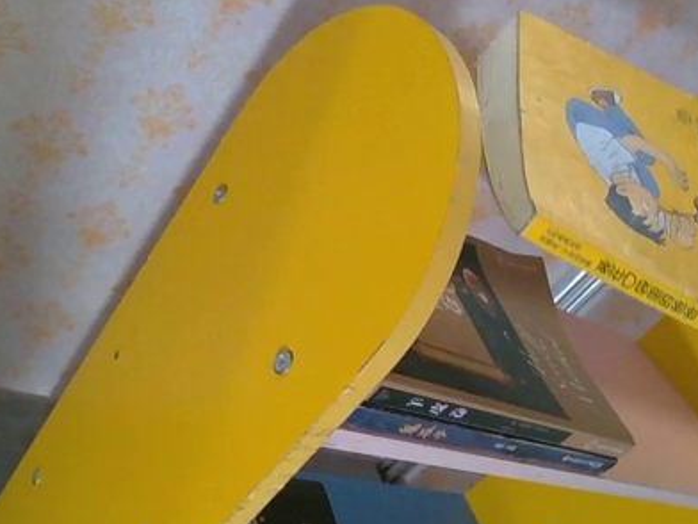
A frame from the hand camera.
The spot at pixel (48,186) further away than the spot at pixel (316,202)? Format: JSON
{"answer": true}
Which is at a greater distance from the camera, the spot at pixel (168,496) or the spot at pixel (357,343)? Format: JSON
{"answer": "spot at pixel (168,496)"}
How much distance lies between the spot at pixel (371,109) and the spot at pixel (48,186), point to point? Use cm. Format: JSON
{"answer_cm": 38.5}
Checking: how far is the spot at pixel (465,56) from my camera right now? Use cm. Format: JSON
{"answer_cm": 64.8}
